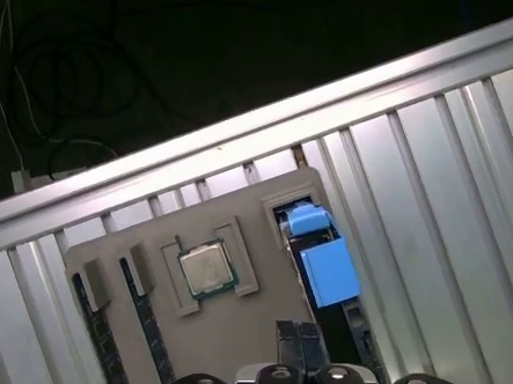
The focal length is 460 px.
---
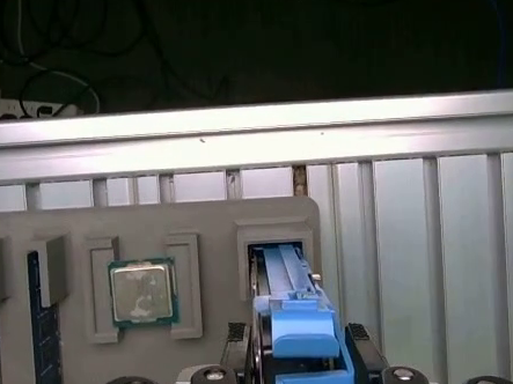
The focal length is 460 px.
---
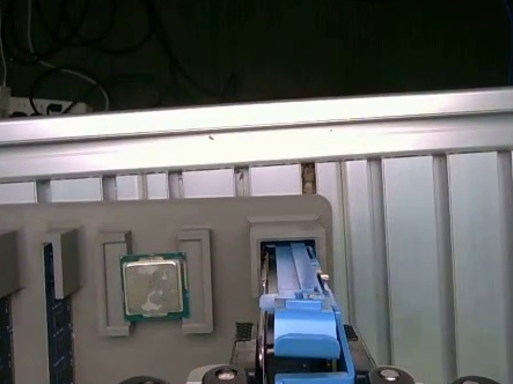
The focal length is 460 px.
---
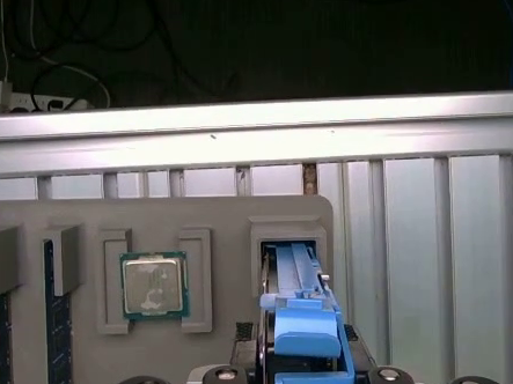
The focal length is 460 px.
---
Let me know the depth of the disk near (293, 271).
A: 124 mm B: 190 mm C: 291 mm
B

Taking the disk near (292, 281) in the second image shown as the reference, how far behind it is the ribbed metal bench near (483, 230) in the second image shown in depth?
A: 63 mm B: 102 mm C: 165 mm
B

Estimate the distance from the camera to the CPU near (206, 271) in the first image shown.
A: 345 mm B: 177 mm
A

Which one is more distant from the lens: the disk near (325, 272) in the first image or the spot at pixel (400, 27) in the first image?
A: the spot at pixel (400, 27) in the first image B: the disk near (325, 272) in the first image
A

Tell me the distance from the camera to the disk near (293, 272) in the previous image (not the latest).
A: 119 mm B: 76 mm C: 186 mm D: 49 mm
C

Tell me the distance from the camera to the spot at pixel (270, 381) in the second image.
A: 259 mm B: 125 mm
B

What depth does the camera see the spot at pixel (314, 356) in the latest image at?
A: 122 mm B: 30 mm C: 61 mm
A

